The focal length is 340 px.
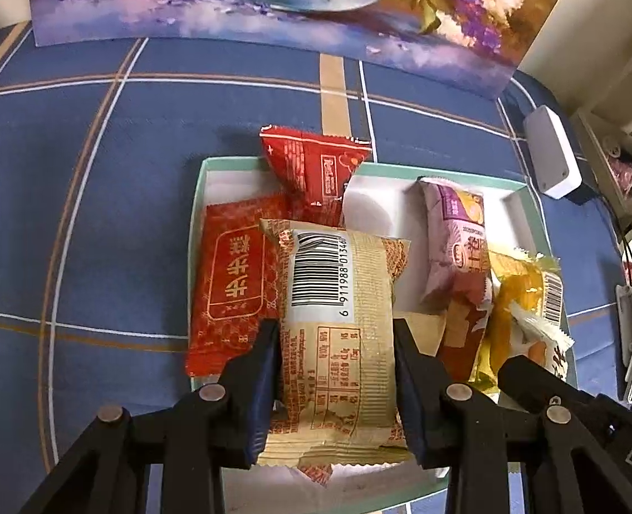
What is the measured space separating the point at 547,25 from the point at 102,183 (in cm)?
60.8

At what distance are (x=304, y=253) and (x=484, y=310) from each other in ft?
0.408

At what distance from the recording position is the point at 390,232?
0.851 ft

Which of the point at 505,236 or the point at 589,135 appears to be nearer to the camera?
the point at 505,236

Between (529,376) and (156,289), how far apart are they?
0.216m

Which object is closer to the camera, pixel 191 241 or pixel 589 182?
pixel 191 241

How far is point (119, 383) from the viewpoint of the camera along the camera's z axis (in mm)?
181

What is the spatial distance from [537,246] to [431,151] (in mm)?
138

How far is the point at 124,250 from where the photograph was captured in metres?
0.209

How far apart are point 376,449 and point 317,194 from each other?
0.465 ft

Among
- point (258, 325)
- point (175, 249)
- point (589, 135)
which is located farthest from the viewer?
point (589, 135)

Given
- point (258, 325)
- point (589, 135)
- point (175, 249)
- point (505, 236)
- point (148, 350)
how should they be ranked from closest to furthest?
point (258, 325), point (148, 350), point (175, 249), point (505, 236), point (589, 135)

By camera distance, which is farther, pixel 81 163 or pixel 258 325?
pixel 81 163

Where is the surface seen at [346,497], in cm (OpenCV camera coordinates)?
(1.8, 15.7, 18.2)

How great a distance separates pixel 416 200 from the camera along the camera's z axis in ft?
0.897

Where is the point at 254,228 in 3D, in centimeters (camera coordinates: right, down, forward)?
(-3.7, -1.7, 20.3)

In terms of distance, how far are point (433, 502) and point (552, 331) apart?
152mm

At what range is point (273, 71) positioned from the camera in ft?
0.971

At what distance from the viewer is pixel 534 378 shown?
0.376 ft

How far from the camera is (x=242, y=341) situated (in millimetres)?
163

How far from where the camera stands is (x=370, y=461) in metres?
0.101

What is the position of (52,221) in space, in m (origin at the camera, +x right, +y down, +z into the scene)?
(-0.199, -0.024, 0.200)

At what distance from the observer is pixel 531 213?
0.279 m
